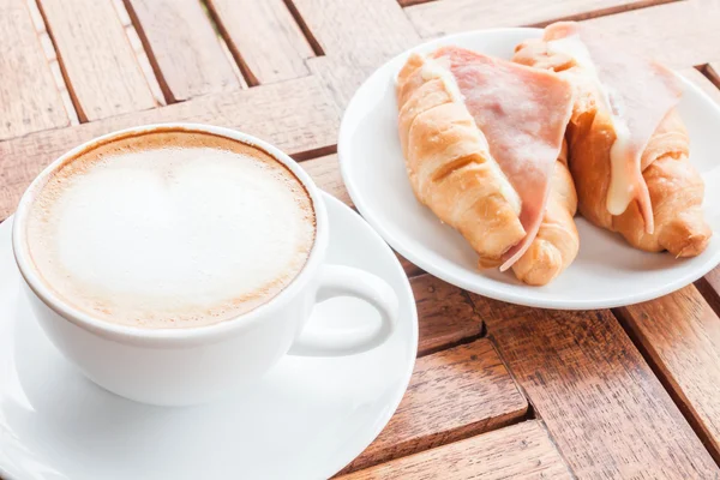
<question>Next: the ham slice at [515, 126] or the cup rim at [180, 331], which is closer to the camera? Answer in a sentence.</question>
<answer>That's the cup rim.</answer>
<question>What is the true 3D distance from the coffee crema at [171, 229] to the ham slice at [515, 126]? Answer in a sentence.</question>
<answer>My estimate is 0.180 meters.</answer>
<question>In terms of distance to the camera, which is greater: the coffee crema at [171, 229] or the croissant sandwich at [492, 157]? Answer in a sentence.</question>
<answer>The croissant sandwich is the more distant one.</answer>
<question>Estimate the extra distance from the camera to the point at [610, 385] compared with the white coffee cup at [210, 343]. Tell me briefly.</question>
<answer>Approximately 0.084 meters.</answer>
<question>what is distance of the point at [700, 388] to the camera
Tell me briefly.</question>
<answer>Around 0.451 meters.</answer>
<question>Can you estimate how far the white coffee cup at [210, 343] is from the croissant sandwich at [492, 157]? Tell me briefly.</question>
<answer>About 0.178 meters, straight-line.</answer>
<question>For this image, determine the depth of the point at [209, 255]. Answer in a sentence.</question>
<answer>The point at [209, 255] sits about 0.378 meters away.</answer>
